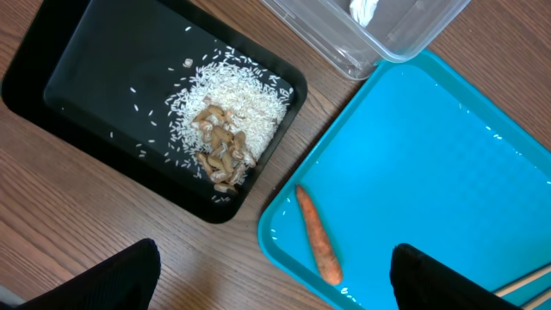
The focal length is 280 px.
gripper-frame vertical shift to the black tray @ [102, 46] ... 4.6 centimeters up.
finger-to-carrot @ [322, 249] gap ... 24.3 centimeters.
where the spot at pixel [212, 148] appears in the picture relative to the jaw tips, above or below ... Above.
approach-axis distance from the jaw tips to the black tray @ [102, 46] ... 26.2 centimeters.
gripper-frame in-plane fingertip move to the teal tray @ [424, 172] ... 18.0 centimeters right, 9.6 centimeters down.
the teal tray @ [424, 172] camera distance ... 33.9 centimeters.
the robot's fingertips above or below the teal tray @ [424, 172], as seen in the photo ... Below.
